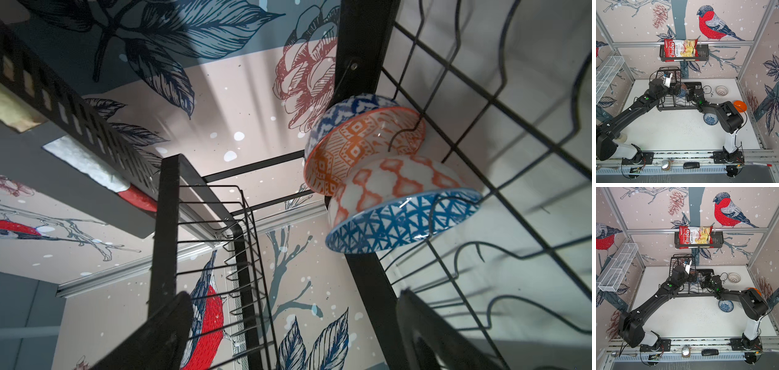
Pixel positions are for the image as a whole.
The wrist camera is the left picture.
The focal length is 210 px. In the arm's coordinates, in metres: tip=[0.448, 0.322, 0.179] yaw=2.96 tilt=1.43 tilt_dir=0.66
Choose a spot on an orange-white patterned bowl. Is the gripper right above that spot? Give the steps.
Orange-white patterned bowl: at (361, 147)
Where the gripper would land: (562, 228)
Offset right in the image ≈ -0.106 m
Offset up in the image ≈ -0.123 m (measured parallel to the ground, though from here the point appears above the landing spot)
Image right, in the arm's axes = (cos(yaw), sin(yaw)) = (cos(2.96), sin(2.96)) = (-0.984, 0.181)
Image up, in the arm's axes = (-sin(yaw), cos(yaw)) = (-0.181, -0.984)
Move = offset right · image right + offset up · image up = -0.106 · (-0.984, 0.181) + (-0.123) · (-0.181, -0.984) = (0.127, 0.102) m
Target = tip + move = (0.448, 0.322) + (0.127, 0.102) = (0.575, 0.424) m
Length of the move = √(0.127² + 0.102²) = 0.163 m
Lined up (within 0.02 m)? 0.163 ≥ 0.02, so no
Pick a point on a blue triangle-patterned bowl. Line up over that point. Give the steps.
Blue triangle-patterned bowl: at (403, 220)
Where the gripper would land: (562, 228)
Offset right in the image ≈ -0.020 m
Offset up in the image ≈ -0.109 m (measured parallel to the ground, though from here the point appears above the landing spot)
Image right, in the arm's axes = (cos(yaw), sin(yaw)) = (cos(2.96), sin(2.96)) = (-0.984, 0.181)
Image up, in the arm's axes = (-sin(yaw), cos(yaw)) = (-0.181, -0.984)
Move = offset right · image right + offset up · image up = -0.020 · (-0.984, 0.181) + (-0.109) · (-0.181, -0.984) = (0.039, 0.104) m
Target = tip + move = (0.448, 0.322) + (0.039, 0.104) = (0.487, 0.426) m
Length of the move = √(0.039² + 0.104²) = 0.111 m
Lined up to begin with (within 0.02 m)? 0.111 ≥ 0.02, so no
